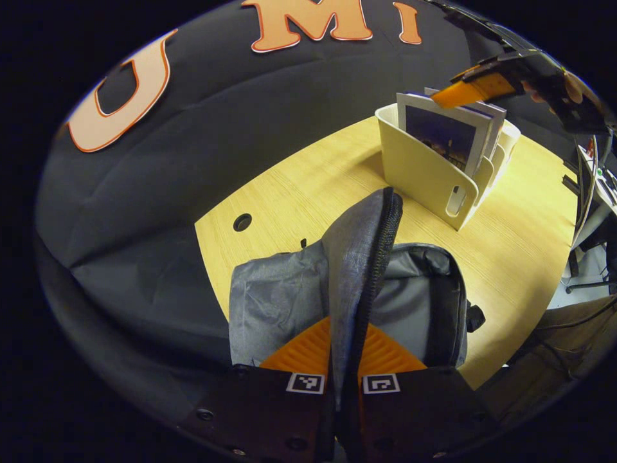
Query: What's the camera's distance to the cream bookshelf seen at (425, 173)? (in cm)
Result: Approx. 31.2 centimeters
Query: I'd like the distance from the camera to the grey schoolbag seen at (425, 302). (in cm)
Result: Approx. 25.9 centimeters
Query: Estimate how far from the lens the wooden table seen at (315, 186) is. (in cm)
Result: Approx. 50.8 centimeters
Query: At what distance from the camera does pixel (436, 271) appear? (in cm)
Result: Approx. 26.0 centimeters
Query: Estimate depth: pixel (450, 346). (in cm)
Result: Approx. 18.0 centimeters
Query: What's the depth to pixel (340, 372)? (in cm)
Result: Approx. 7.2 centimeters
